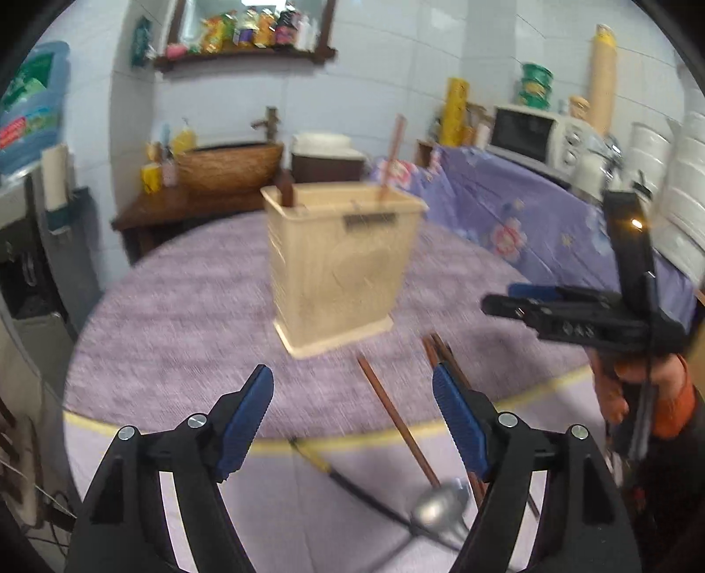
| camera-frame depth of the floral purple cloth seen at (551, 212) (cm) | 62.4 |
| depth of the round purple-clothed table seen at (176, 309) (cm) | 30.1 |
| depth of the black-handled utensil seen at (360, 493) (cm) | 16.7 |
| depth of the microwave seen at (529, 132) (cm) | 70.6 |
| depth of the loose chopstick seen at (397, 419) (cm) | 22.4 |
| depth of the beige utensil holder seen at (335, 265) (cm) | 22.5 |
